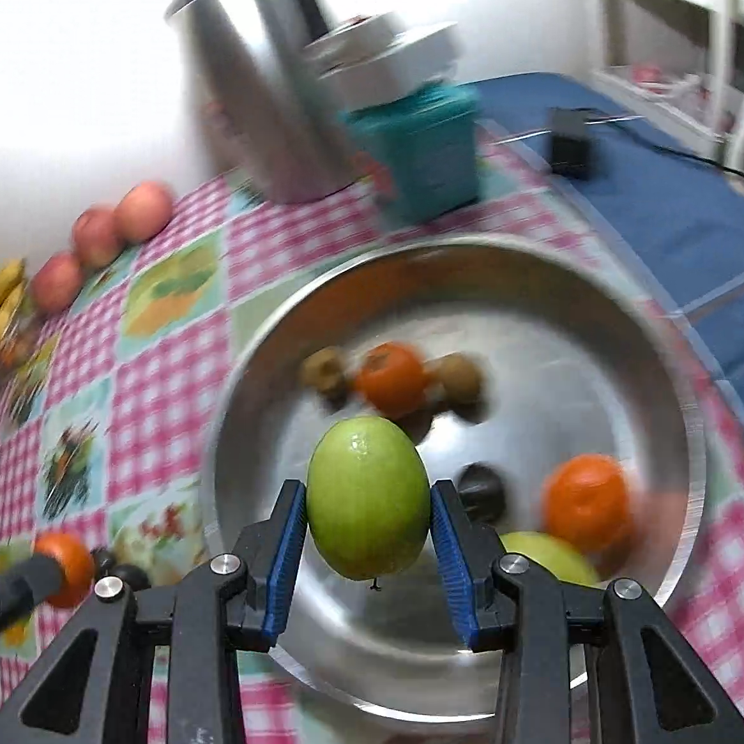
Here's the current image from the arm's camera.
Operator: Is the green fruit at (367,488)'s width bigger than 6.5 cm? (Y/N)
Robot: N
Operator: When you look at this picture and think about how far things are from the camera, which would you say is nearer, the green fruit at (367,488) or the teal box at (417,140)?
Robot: the green fruit
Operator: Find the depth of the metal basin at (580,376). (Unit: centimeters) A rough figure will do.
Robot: about 17 cm
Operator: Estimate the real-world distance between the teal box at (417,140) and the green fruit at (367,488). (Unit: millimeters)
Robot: about 197 mm
